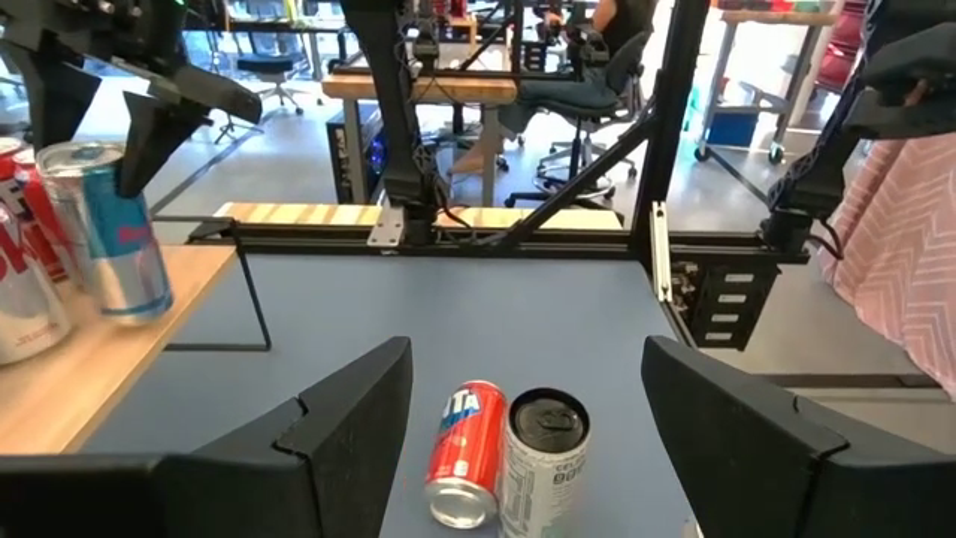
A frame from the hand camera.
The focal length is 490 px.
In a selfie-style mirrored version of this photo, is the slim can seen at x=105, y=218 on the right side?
yes

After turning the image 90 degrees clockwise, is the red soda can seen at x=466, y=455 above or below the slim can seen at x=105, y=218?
below

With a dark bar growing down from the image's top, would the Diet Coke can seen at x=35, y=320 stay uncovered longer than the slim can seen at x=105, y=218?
yes

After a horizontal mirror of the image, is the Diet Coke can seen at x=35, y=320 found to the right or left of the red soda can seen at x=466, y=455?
right

